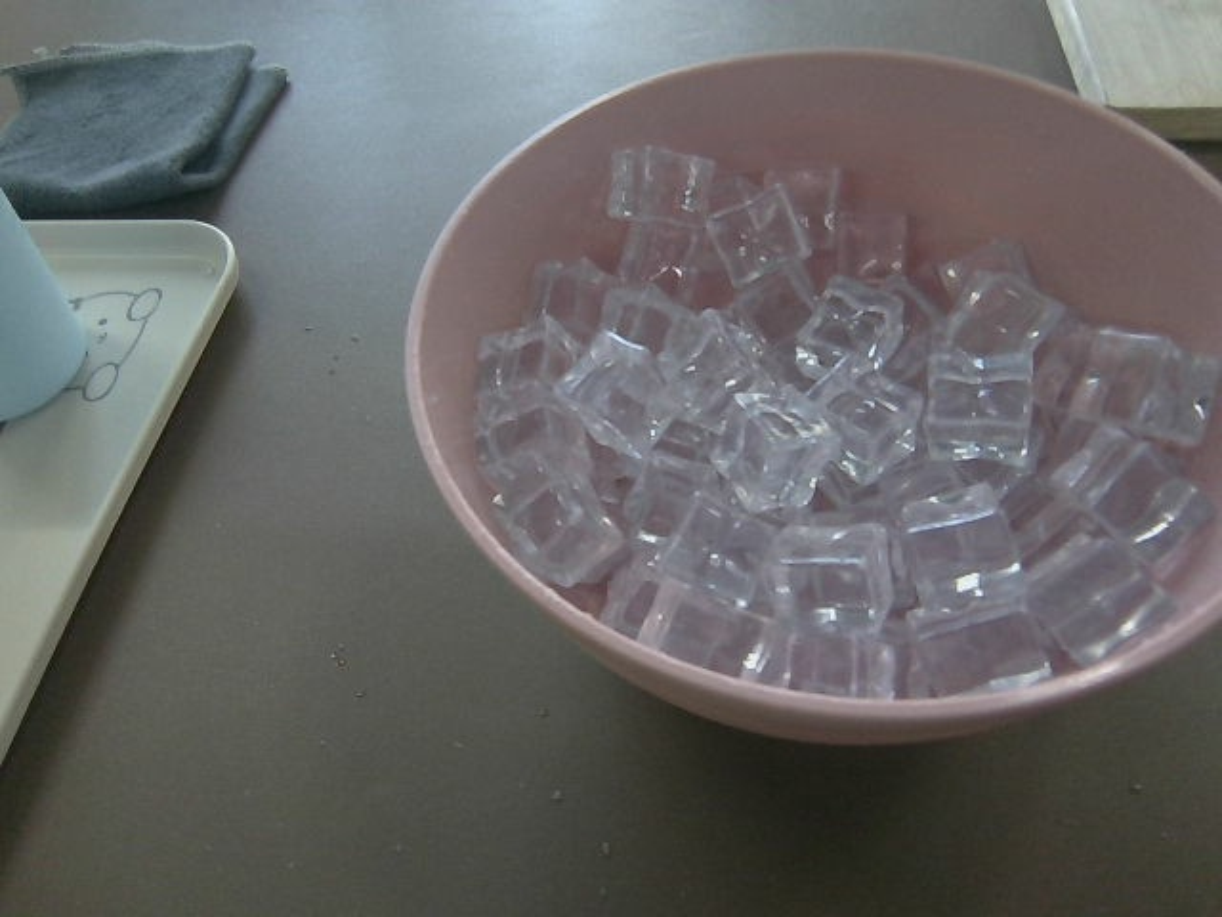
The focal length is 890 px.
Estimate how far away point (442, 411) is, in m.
0.20
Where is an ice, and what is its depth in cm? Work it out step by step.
Location: (757, 237)
Edge pixels: (720, 254), (796, 218)
Size in pixels = sqrt((796 - 720)**2 + (254 - 218)**2) = 84 px
Actual size ~ 2.4 cm
Depth = focal length * actual size / size in pixels = 890 * 2.4 / 84 = 25.4 cm
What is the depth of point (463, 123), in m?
0.42
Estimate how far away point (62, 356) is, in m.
0.34
